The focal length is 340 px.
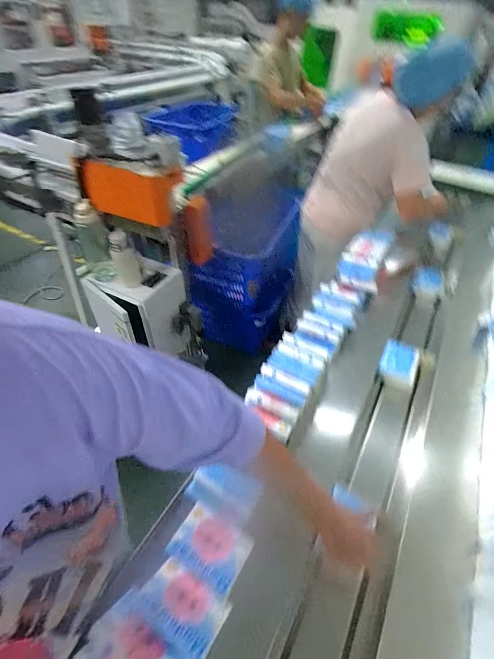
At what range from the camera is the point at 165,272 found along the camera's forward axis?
130.4 cm

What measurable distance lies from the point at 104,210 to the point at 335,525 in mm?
1094

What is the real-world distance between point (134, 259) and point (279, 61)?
1.606 meters

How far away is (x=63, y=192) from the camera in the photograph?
1179 millimetres

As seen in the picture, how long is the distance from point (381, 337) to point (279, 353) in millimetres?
372

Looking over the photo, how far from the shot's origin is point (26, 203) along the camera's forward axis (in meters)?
1.294

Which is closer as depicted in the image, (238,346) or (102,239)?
(102,239)

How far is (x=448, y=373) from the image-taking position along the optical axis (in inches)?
39.27

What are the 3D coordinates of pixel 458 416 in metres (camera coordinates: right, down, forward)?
(0.585, 0.241, 0.934)

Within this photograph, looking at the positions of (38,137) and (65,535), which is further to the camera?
(38,137)

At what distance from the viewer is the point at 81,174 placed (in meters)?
1.067

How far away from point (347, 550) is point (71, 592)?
0.457 m

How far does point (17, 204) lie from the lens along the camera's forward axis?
131.8cm

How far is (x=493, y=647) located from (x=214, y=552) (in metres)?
0.415

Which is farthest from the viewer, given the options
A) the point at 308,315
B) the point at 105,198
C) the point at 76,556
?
the point at 105,198

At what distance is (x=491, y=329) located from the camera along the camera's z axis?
1036 millimetres

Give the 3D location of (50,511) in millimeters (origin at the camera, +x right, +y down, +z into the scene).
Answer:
(-155, 144, 267)

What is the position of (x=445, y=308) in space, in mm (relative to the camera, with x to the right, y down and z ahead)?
(707, -76, 1201)

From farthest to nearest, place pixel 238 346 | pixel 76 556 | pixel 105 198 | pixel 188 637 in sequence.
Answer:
pixel 238 346, pixel 105 198, pixel 188 637, pixel 76 556

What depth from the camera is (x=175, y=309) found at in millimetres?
1435

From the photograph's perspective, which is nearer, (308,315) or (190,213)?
(308,315)

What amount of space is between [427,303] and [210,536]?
1065 mm

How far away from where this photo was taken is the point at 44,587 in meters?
0.293
